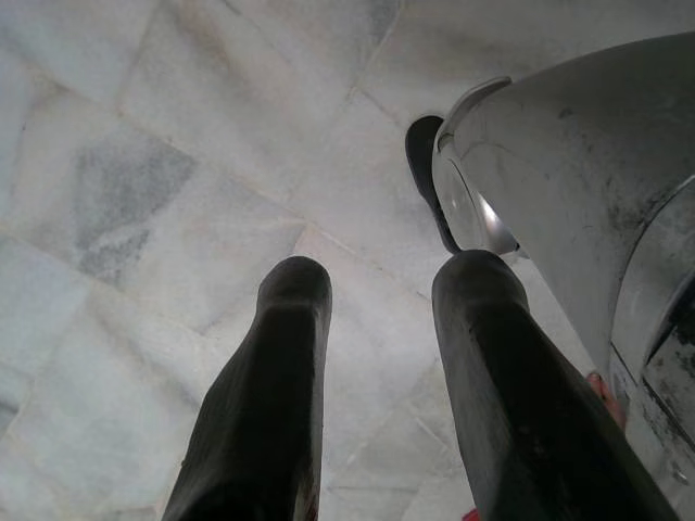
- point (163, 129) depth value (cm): 58
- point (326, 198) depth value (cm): 58
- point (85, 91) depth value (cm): 58
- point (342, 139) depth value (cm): 56
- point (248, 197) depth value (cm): 59
